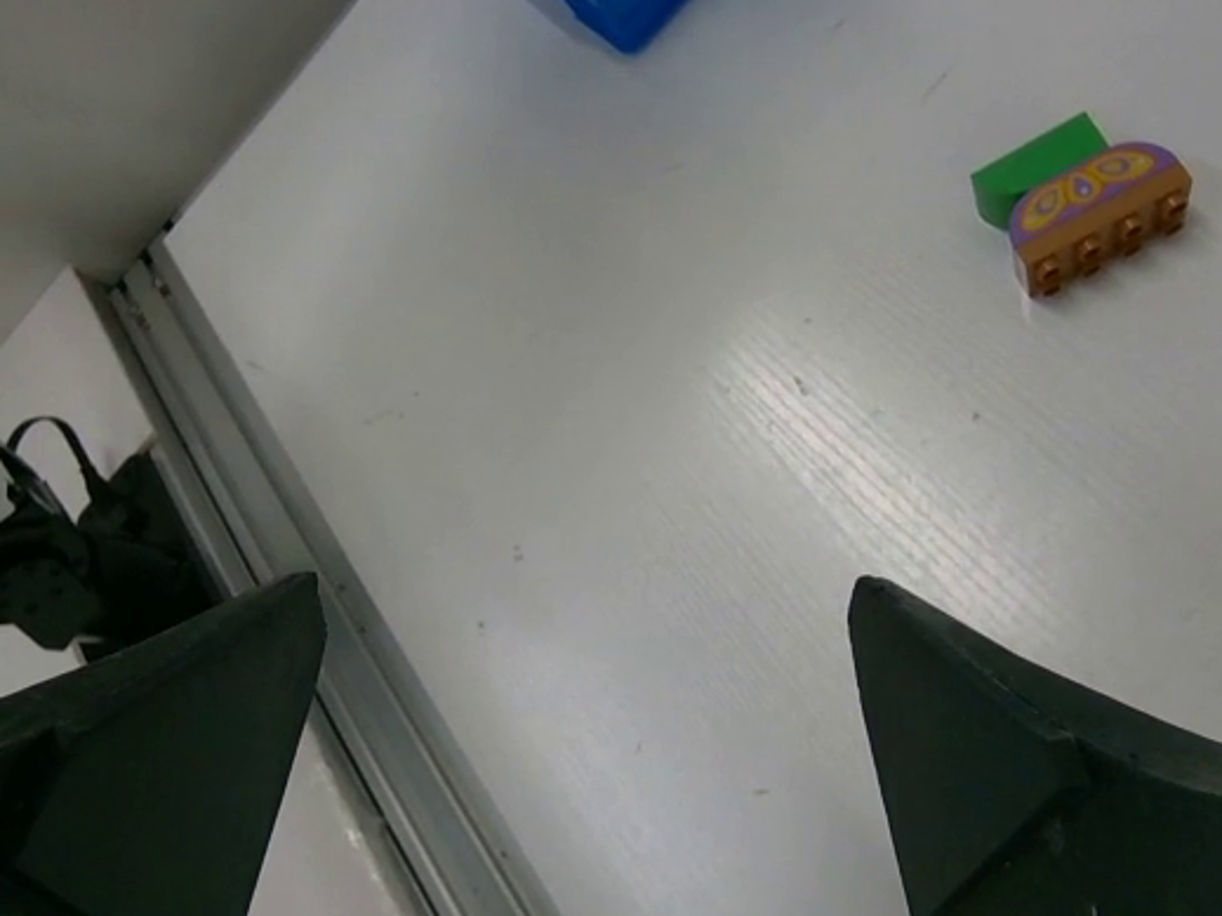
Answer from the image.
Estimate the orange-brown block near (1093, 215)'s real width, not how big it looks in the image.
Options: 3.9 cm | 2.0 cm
3.9 cm
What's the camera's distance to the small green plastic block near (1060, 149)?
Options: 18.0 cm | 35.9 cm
35.9 cm
